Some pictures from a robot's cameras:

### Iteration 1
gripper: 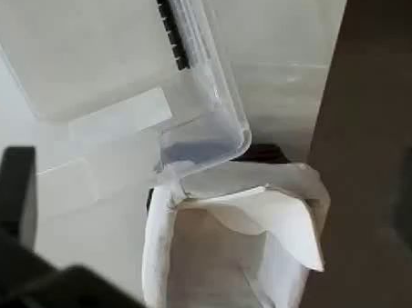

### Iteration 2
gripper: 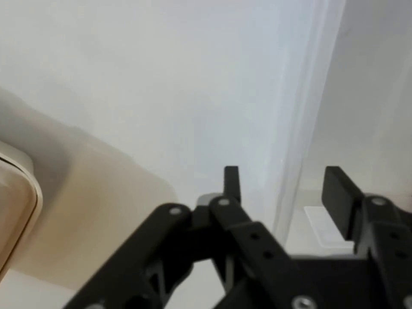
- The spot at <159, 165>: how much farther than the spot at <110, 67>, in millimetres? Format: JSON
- {"value_mm": 36}
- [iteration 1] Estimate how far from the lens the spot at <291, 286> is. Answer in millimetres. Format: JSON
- {"value_mm": 653}
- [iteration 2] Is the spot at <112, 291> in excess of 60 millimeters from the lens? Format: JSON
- {"value": true}
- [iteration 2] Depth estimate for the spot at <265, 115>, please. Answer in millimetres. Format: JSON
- {"value_mm": 244}
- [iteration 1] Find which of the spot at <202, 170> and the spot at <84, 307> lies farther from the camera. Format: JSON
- {"value": "spot at <202, 170>"}
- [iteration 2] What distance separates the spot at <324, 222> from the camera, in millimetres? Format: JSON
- {"value_mm": 254}
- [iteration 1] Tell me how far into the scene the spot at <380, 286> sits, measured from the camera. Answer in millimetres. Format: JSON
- {"value_mm": 1806}
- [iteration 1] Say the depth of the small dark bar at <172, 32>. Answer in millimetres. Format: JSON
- {"value_mm": 560}
